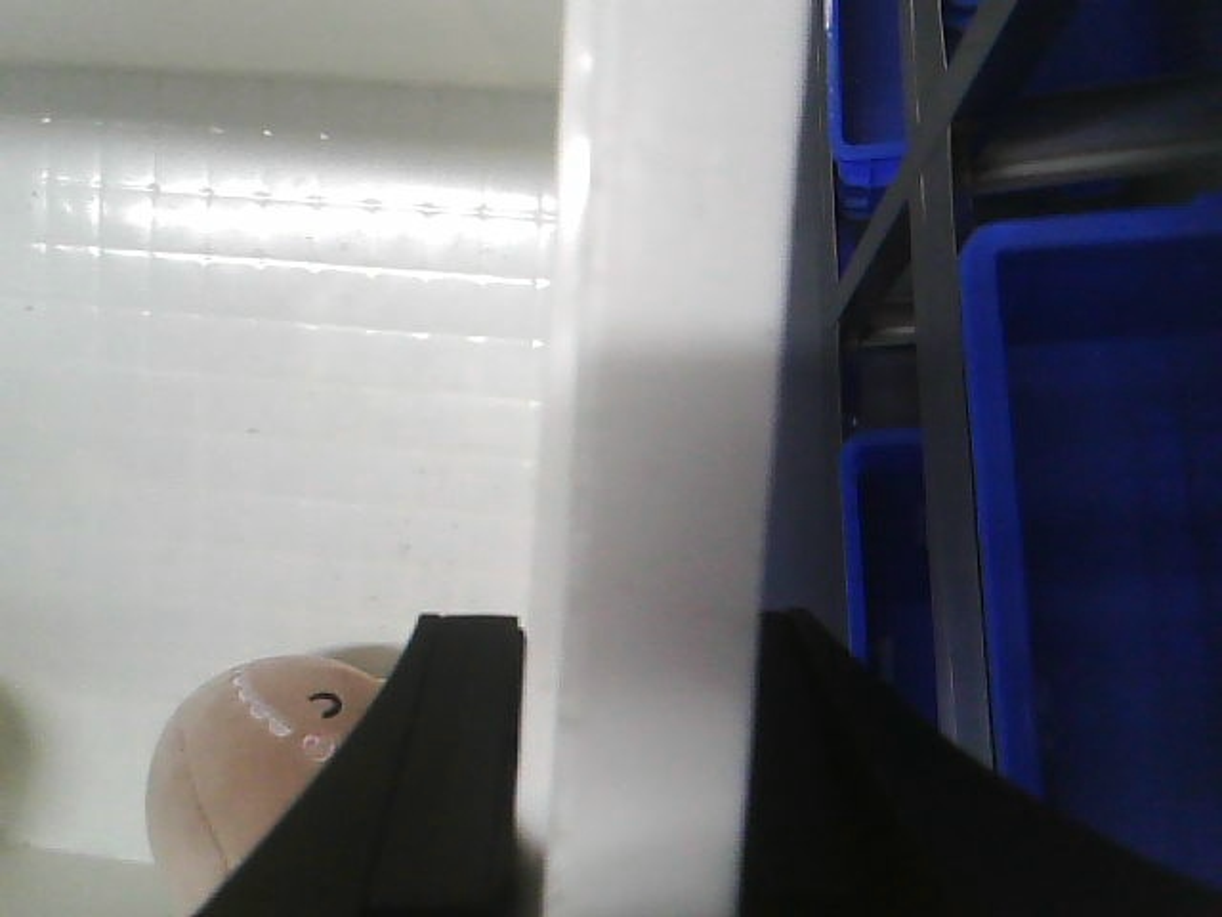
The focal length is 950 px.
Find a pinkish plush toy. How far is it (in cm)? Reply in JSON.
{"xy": [252, 736], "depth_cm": 29.8}
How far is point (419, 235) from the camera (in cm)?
29.2
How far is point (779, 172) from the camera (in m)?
0.074
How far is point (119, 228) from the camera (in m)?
0.305
